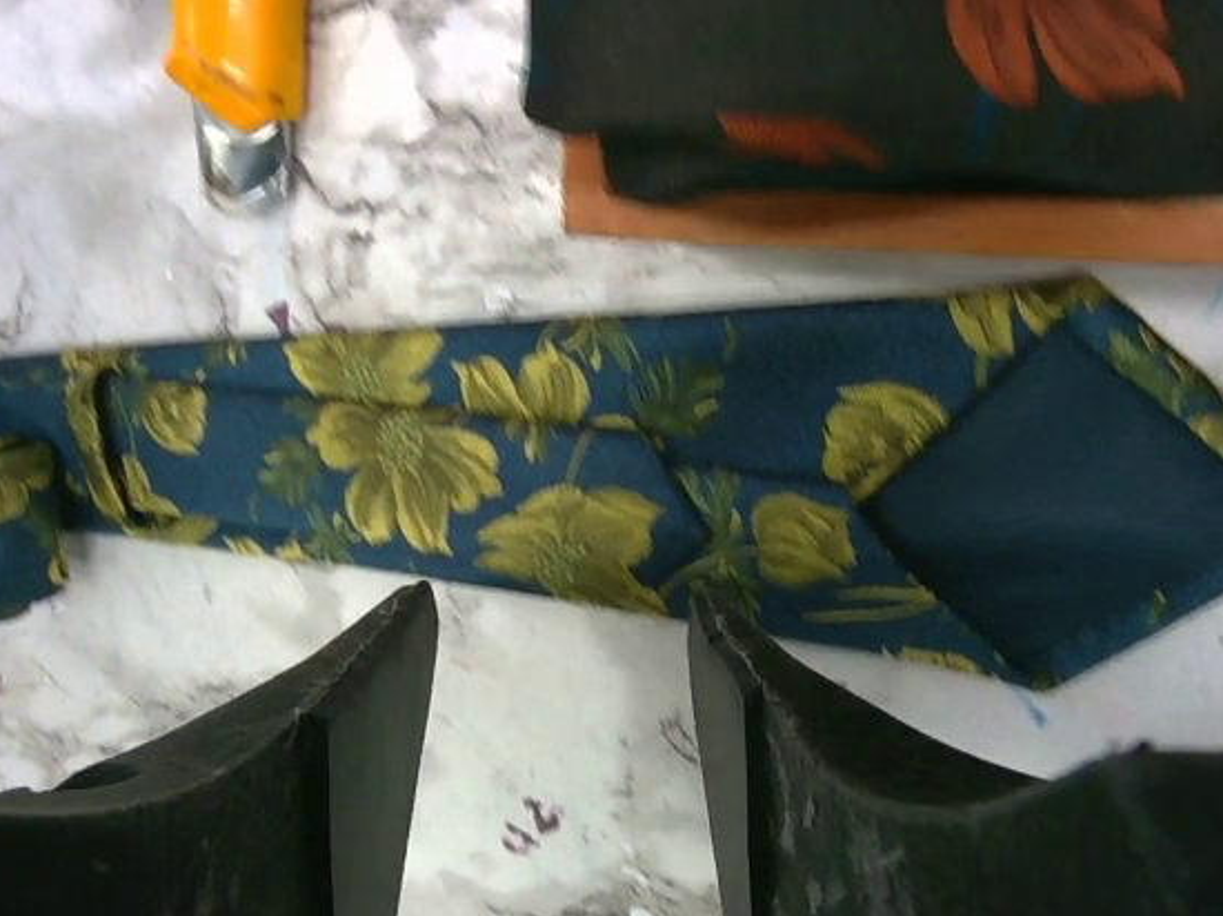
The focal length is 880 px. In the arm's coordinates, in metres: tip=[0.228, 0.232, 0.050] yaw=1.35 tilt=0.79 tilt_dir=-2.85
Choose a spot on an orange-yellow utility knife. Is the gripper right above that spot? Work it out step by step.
Orange-yellow utility knife: pixel (241, 10)
Spot straight below the gripper: (626, 571)
Error right in the image ≈ -0.079 m
Error up in the image ≈ 0.113 m
Image right, in the arm's axes = (cos(yaw), sin(yaw)) = (cos(1.35), sin(1.35)) = (0.219, 0.976)
Image up, in the arm's axes = (-sin(yaw), cos(yaw)) = (-0.976, 0.219)
Move = error right × image right + error up × image up = -0.079 × (0.219, 0.976) + 0.113 × (-0.976, 0.219) = (-0.128, -0.052) m
Goal = tip + move = (0.228, 0.232) + (-0.128, -0.052) = (0.100, 0.180) m
Distance to move = √((-0.128)² + (-0.052)²) = 0.138 m
Lined up (within 0.02 m)? 0.138 ≥ 0.02, so no
